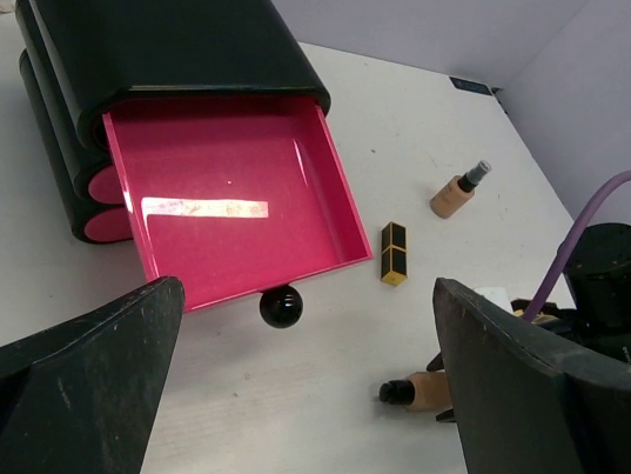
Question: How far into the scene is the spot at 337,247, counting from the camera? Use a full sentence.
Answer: Looking through the camera, the spot at 337,247 is about 38.1 cm away.

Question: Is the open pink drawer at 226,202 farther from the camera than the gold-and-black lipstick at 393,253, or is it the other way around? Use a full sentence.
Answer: As for the open pink drawer at 226,202 and the gold-and-black lipstick at 393,253, the farther away is the gold-and-black lipstick.

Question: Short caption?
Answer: Open drawer and makeup on table

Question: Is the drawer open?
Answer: Yes, the drawer is pulled open.

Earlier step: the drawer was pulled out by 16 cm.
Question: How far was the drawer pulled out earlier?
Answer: The drawer was pulled out by 16 cm.

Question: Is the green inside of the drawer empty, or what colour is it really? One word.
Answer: Pink

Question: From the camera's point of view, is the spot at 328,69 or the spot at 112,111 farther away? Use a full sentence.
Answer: Of the spot at 112,111 and the spot at 328,69, the one farther from the camera is the spot at 328,69.

